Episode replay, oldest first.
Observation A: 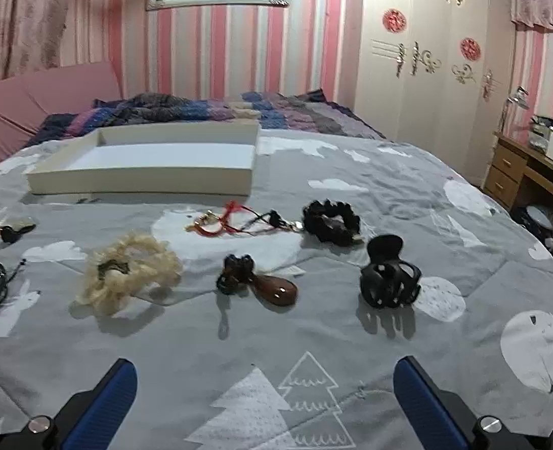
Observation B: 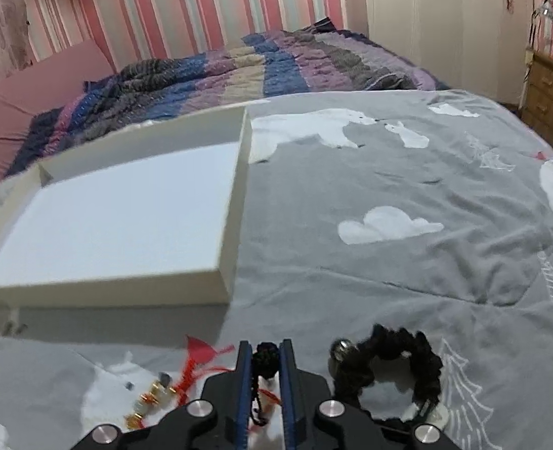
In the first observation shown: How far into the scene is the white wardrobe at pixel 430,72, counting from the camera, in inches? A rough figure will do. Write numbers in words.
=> eighty-eight inches
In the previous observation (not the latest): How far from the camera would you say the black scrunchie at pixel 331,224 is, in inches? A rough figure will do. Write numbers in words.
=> twelve inches
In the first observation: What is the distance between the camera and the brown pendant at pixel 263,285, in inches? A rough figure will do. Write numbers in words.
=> nine inches
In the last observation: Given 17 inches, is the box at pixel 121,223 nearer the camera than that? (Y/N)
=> Y
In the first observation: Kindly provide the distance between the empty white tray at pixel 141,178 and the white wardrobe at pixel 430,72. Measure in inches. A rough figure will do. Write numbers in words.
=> one hundred eight inches
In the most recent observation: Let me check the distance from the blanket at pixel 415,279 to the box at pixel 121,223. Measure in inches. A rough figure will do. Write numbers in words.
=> ten inches
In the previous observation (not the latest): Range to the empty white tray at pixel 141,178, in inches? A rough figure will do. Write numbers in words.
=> fourteen inches
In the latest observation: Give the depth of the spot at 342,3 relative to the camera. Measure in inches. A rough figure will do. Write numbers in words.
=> eighty-seven inches
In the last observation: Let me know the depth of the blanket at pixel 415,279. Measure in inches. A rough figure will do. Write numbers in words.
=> seven inches
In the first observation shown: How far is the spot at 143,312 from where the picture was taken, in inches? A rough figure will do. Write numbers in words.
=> eight inches
